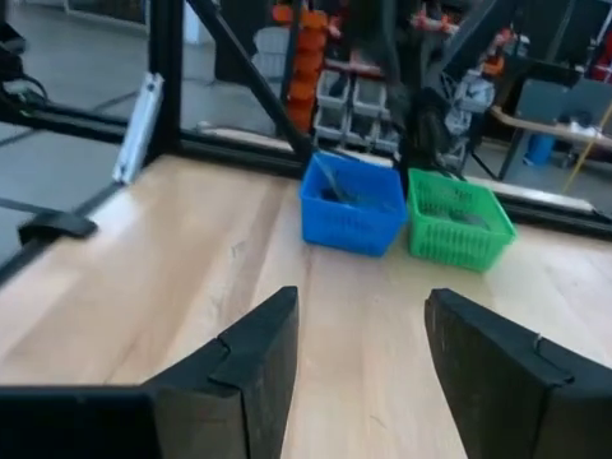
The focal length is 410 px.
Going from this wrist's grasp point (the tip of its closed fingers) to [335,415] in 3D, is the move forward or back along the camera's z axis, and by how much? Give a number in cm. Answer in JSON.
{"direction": "forward", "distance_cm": 16.0}

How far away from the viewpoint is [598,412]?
0.156 ft

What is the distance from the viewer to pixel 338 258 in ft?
1.430

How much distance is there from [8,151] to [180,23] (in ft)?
7.733

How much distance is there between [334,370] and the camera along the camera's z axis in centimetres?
30.1

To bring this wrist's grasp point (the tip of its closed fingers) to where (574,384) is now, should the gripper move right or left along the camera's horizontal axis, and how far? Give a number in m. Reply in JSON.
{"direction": "right", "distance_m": 0.023}

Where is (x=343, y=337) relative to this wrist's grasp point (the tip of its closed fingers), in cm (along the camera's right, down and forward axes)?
(1.6, 6.8, 22.5)

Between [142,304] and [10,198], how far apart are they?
2008 millimetres

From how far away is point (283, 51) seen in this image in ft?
7.937

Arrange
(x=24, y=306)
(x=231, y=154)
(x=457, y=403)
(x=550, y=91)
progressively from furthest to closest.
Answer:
(x=550, y=91) → (x=231, y=154) → (x=24, y=306) → (x=457, y=403)

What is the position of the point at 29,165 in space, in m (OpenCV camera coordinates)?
(-1.458, -0.340, 2.243)

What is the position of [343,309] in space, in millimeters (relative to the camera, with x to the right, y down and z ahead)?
(33, 70, 365)

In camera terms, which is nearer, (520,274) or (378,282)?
(378,282)

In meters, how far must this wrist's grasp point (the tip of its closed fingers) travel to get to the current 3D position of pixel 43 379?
0.239

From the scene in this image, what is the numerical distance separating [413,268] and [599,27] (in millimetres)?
4374

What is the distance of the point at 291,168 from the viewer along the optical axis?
600 mm

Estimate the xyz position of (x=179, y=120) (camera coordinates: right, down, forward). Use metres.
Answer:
(-0.175, -0.150, 0.582)

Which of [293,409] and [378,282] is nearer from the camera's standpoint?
[293,409]

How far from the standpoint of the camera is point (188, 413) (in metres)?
0.041

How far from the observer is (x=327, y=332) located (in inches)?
13.19

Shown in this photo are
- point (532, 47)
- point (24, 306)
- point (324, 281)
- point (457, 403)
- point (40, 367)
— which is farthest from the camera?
point (532, 47)

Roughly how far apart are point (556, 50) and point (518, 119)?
2.437 metres

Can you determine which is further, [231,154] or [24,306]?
[231,154]

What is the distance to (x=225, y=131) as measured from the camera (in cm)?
70.1

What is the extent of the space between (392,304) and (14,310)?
0.298m

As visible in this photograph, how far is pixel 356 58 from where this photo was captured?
0.448m

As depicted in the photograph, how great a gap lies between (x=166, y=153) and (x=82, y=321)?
0.343m
